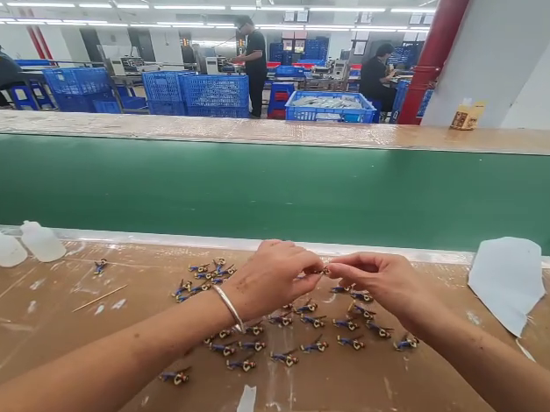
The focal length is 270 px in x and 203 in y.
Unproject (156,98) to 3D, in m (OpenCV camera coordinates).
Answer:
(-1.176, -1.410, 2.546)

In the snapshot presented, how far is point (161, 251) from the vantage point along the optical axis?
0.438 m

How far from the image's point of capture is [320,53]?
206.68 inches

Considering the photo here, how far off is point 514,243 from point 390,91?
9.447 feet

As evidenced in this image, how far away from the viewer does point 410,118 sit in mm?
1628

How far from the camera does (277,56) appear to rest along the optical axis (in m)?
5.445

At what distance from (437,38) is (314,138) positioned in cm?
106.2

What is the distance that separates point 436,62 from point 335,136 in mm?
1015

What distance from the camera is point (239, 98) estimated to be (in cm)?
230.7

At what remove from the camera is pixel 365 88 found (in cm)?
263.2

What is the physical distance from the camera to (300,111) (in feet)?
4.028

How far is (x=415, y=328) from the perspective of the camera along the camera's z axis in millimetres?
263

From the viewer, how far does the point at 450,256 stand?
17.48 inches

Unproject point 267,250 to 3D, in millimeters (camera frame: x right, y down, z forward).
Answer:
(-9, 63, 313)

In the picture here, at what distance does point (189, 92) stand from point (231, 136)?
181.4cm

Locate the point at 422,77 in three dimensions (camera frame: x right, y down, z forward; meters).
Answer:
(0.834, -0.956, 1.437)
